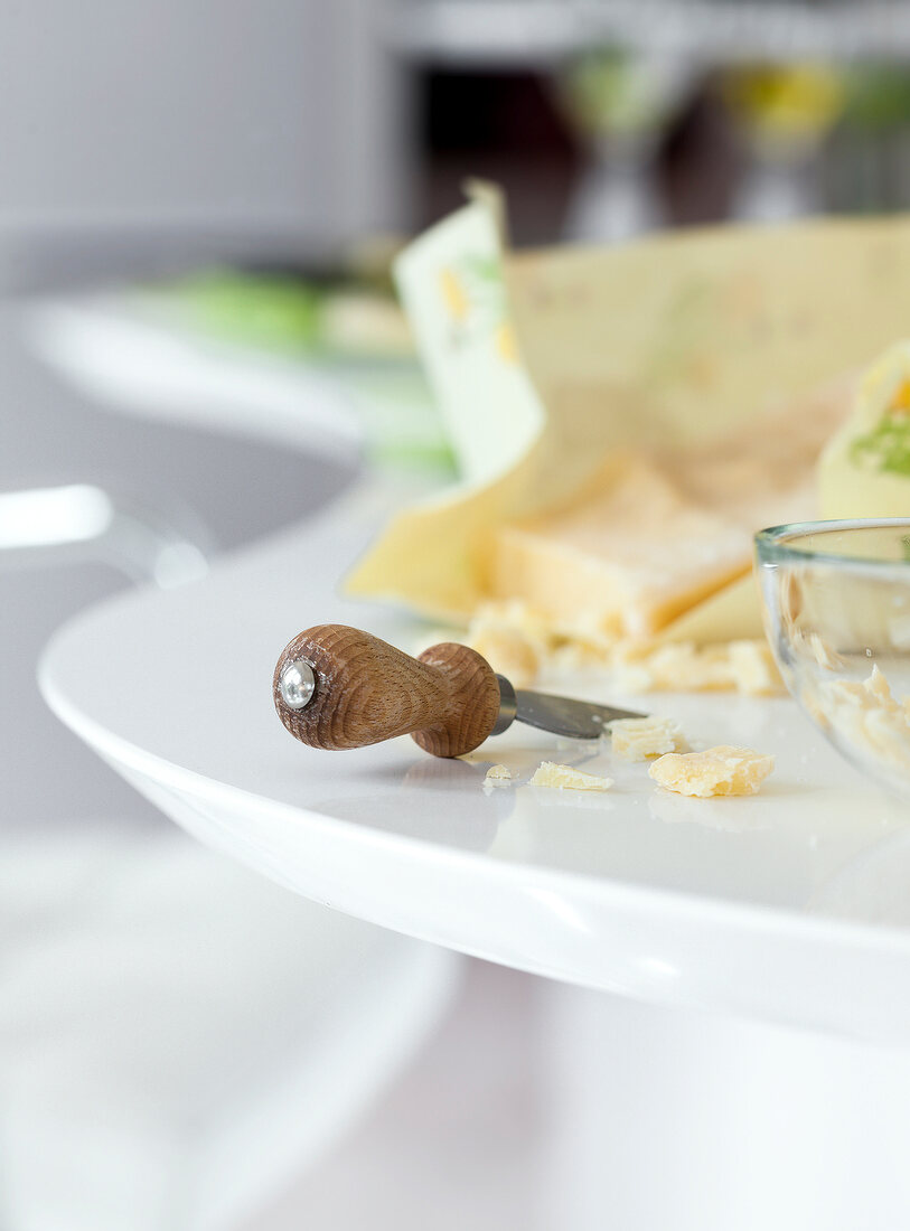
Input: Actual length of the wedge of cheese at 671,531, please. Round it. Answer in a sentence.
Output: It's about 0.13 metres long.
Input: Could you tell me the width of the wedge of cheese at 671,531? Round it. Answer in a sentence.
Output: That'd be about 0.07 metres.
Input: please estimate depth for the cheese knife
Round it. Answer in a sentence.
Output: That's 0.51 metres.
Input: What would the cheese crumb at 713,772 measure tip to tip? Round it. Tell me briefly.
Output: 0.03 metres.
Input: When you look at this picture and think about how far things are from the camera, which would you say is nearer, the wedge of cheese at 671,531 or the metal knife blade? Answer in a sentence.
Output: That would be the metal knife blade.
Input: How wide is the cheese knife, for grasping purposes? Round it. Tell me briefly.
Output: Approximately 0.02 metres.
